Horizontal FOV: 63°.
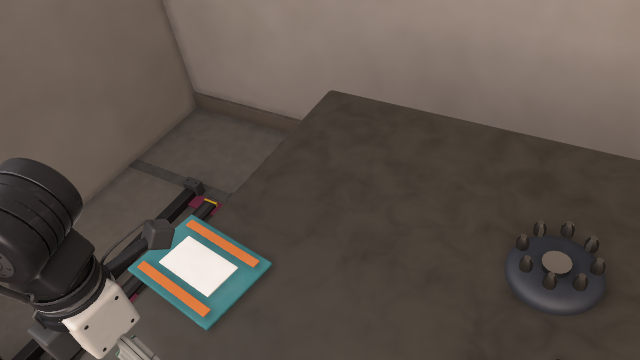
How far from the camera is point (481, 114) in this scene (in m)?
1.68

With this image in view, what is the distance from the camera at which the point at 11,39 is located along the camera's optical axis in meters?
1.67

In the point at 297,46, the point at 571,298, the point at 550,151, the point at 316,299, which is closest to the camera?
the point at 571,298

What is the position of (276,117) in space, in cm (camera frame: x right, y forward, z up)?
(-18.4, 221.4, 26.5)

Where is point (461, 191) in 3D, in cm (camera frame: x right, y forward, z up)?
(21.8, 80.5, -1.8)

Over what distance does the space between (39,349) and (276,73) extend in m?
1.25

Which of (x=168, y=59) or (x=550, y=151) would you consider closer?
(x=550, y=151)

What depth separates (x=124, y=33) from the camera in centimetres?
202.7

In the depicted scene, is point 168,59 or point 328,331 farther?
point 168,59

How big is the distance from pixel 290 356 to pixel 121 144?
68.82 inches

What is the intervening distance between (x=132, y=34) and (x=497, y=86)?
139.2 centimetres

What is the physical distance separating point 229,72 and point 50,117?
0.71 metres

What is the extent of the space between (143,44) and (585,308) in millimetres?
1945

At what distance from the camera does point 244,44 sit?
2052mm

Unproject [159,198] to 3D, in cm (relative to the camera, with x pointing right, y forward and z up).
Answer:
(-63.1, 205.5, -7.3)

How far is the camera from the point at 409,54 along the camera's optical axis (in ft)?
5.50

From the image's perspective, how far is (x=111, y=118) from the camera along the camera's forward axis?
2.08 m

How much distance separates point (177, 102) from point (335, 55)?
88.0cm

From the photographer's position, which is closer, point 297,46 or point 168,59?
point 297,46

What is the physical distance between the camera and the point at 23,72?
173.4cm

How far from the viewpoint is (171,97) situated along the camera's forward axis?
2.33 meters

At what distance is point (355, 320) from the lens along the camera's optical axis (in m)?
0.67

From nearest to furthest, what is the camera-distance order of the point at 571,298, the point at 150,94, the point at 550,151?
the point at 571,298, the point at 550,151, the point at 150,94
